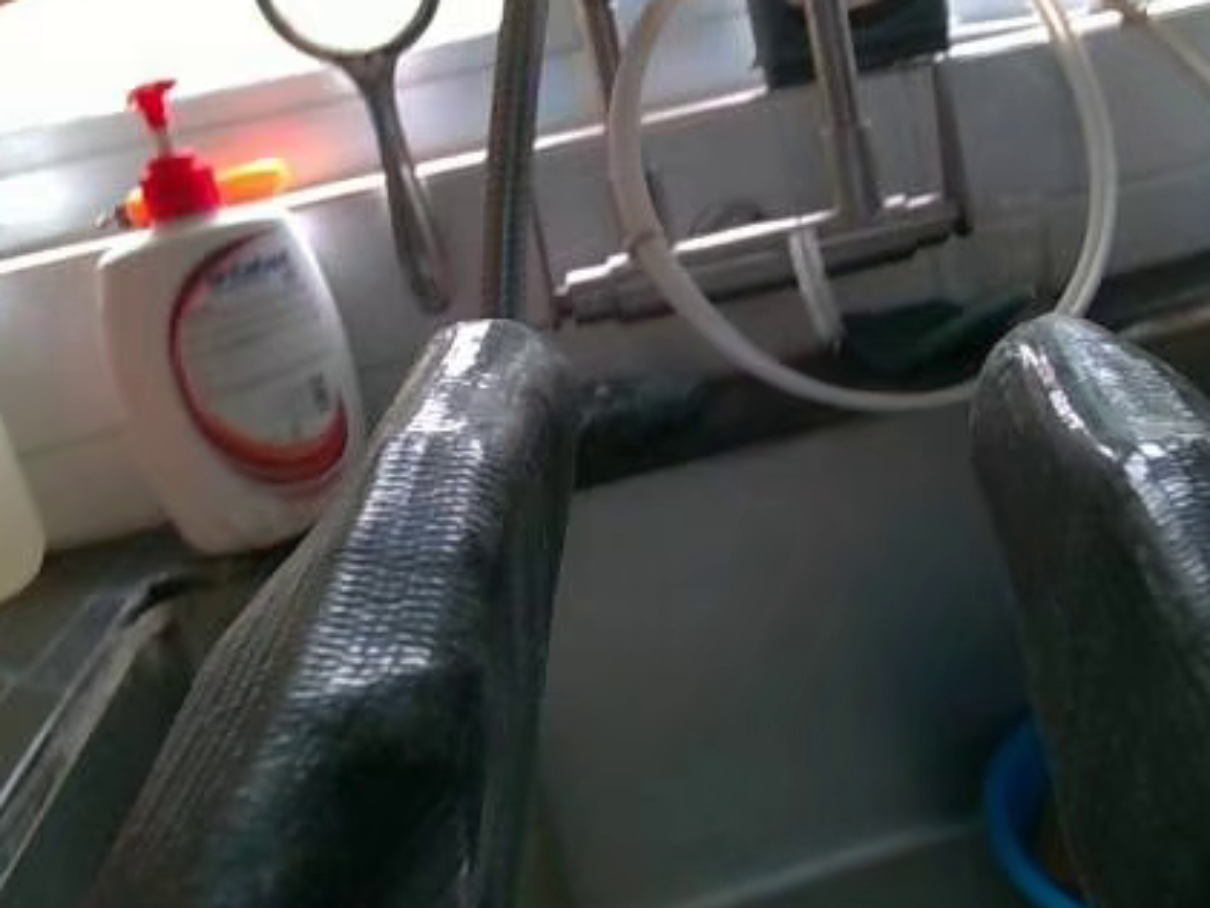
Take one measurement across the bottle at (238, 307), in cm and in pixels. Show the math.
Actual span ~ 8.6 cm
Edges: (107, 338), (325, 288)
Span in the image = sqrt((325 - 107)**2 + (338 - 288)**2) = 224 px
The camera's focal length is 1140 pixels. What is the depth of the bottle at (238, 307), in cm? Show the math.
Depth = focal length * actual span / span in the image = 1140 * 8.6 / 224 = 43.8 cm
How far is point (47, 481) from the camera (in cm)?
50.9
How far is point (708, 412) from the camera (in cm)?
50.5
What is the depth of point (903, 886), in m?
0.530
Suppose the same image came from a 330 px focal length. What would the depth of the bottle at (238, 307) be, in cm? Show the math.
Depth = focal length * actual span / span in the image = 330 * 8.6 / 224 = 12.7 cm
